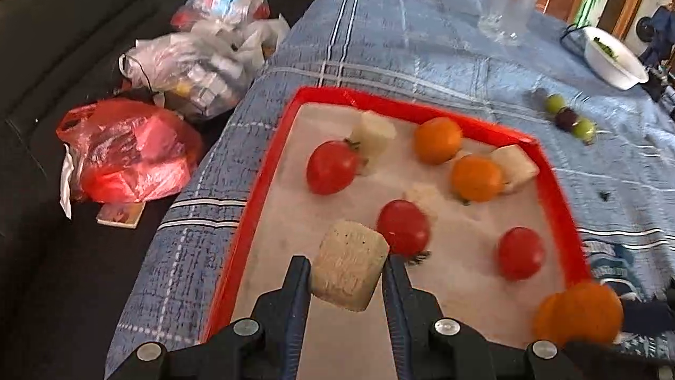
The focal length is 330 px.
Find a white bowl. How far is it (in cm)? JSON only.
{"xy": [616, 70], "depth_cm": 38.2}
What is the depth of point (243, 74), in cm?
71.5
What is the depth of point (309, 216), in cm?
18.9
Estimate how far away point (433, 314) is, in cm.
8.5
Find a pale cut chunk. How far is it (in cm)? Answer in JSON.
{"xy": [348, 264], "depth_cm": 11.0}
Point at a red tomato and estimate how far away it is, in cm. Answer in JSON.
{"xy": [519, 248], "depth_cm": 16.9}
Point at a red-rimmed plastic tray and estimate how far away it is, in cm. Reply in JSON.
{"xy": [572, 269], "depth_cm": 17.2}
